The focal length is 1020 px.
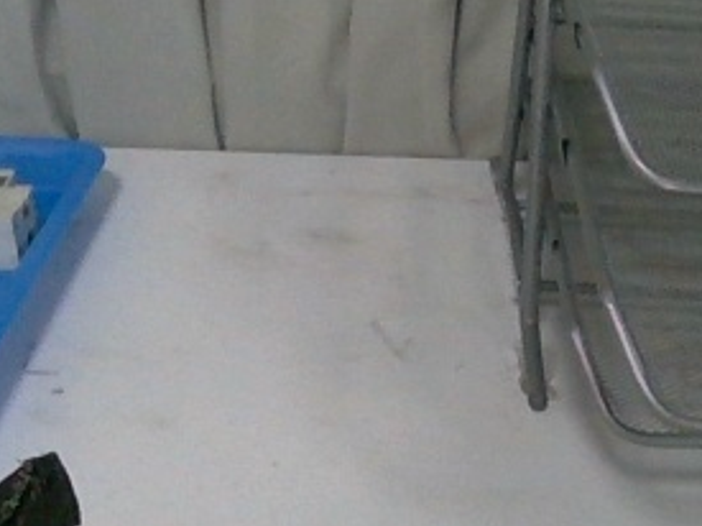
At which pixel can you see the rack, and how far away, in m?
(545, 88), 0.516 m

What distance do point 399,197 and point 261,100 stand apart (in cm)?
12.0

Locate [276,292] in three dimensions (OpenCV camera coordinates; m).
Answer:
(-0.043, 0.017, 0.605)

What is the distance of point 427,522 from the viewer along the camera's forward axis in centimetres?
44.8

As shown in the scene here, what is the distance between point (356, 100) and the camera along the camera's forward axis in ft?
2.343

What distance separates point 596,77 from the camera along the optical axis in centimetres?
40.9

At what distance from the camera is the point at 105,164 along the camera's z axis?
749mm

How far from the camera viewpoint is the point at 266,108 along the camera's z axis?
73.0 cm

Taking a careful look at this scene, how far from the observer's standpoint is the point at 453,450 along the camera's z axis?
0.487m

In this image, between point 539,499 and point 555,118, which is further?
point 555,118

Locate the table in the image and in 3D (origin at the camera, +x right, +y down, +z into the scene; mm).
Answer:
(305, 473), at (-21, 97, 473)

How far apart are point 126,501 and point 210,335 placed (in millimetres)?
129

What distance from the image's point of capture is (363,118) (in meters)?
0.723

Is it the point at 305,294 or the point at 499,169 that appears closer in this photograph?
the point at 305,294

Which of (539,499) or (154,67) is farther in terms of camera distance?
(154,67)

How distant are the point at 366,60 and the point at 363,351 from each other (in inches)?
9.14

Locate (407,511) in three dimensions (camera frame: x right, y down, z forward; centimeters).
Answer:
(2.5, 11.0, 45.3)

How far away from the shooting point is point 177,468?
1.563ft

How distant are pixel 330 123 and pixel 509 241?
0.168 metres
